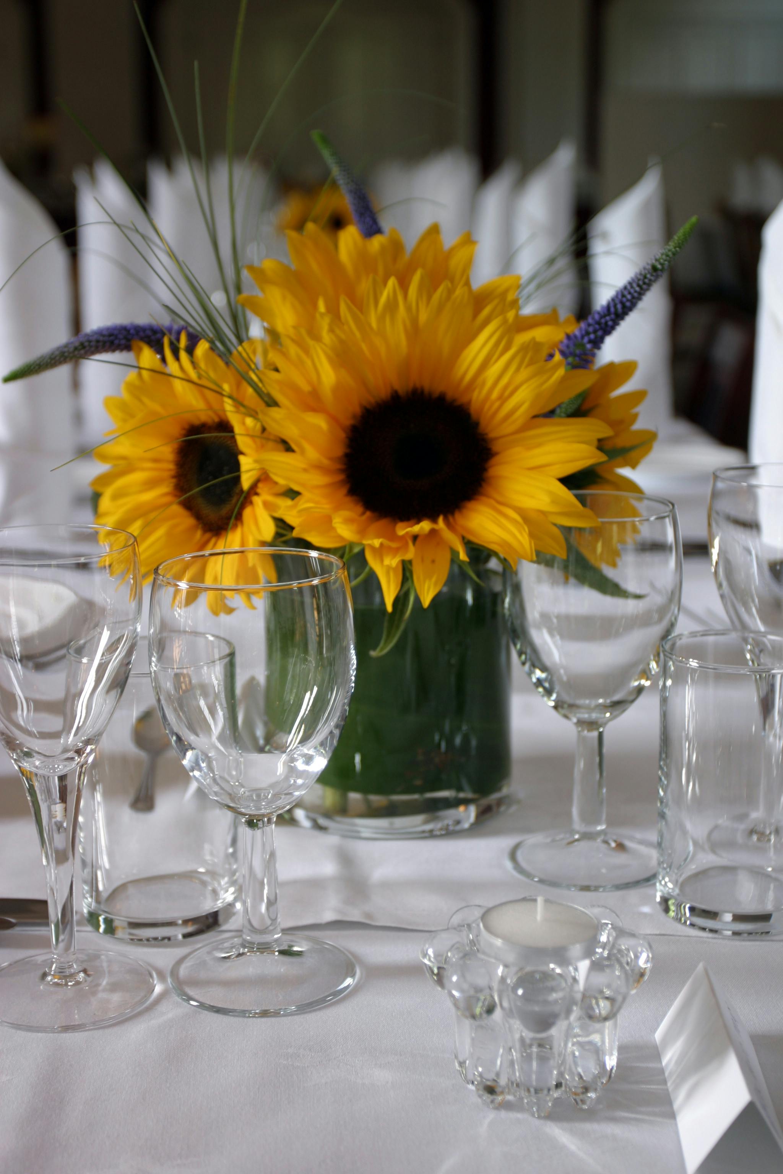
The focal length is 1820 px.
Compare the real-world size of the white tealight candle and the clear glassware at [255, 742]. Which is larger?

The clear glassware, I'd say.

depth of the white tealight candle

555 millimeters or so.

